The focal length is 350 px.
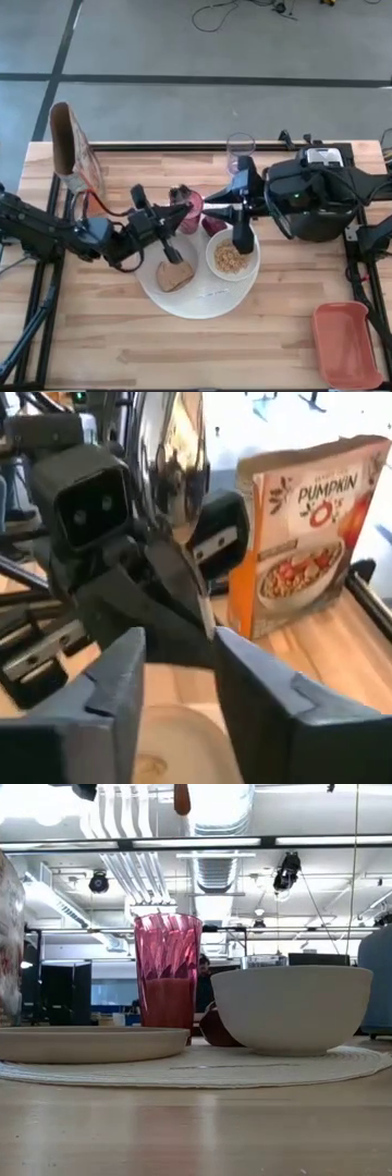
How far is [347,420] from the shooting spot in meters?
4.024

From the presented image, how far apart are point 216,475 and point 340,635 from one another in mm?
2702

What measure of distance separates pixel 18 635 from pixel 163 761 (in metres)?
0.344

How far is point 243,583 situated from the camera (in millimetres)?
562

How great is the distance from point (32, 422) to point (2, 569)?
1.424 ft

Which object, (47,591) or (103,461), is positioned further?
(47,591)

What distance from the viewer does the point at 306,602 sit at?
2.032 ft

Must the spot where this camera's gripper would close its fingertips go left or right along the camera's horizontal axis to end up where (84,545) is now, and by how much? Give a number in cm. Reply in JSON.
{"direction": "left", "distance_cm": 6.2}

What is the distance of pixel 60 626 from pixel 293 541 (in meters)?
0.424

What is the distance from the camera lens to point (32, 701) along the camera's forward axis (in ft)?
0.622

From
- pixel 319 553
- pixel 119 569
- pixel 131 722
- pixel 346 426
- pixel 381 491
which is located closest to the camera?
pixel 131 722

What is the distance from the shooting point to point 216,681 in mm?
103

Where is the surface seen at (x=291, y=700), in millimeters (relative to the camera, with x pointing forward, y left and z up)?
(67, -17, -21)

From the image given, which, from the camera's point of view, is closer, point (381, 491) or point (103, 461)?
point (103, 461)

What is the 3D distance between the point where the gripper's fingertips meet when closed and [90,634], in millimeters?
99

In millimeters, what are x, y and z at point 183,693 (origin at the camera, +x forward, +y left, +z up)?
(533, 20, -158)

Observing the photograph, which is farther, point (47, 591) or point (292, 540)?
point (47, 591)

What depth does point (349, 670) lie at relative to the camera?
57.3 centimetres

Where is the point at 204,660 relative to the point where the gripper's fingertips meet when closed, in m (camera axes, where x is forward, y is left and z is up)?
(0.056, -0.007, -0.015)

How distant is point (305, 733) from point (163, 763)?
441mm

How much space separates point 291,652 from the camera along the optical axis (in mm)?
595

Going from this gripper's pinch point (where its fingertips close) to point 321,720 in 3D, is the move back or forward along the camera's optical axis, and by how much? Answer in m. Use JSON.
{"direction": "back", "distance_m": 0.050}

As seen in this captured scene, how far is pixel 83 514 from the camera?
0.190 metres

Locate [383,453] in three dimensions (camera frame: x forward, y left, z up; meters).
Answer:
(0.545, -0.268, 0.195)

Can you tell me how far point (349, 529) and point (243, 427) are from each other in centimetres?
380.6

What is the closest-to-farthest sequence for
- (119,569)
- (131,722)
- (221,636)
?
1. (131,722)
2. (221,636)
3. (119,569)

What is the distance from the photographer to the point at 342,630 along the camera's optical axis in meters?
0.634
